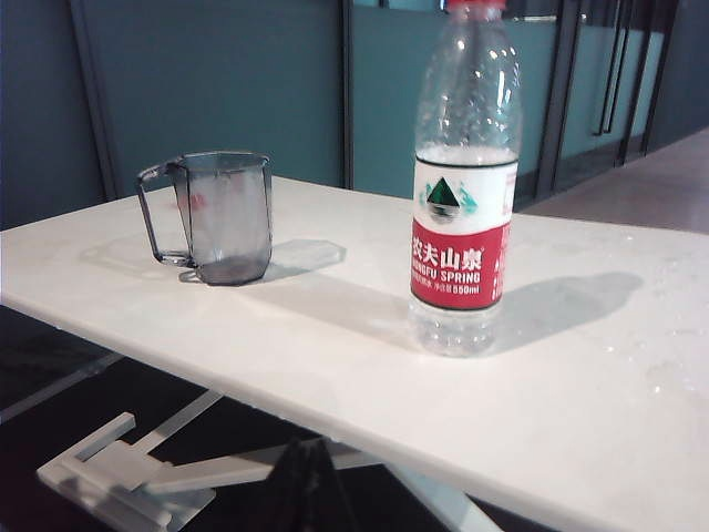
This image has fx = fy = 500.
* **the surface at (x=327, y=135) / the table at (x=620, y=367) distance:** 69.3 inches
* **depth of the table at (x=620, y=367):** 12.7 inches
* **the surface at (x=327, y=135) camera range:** 77.3 inches
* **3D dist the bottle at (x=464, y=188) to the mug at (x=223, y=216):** 8.1 inches
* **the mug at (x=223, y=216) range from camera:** 15.9 inches
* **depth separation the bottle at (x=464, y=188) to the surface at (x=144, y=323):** 3.6 inches
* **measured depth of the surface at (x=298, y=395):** 11.7 inches
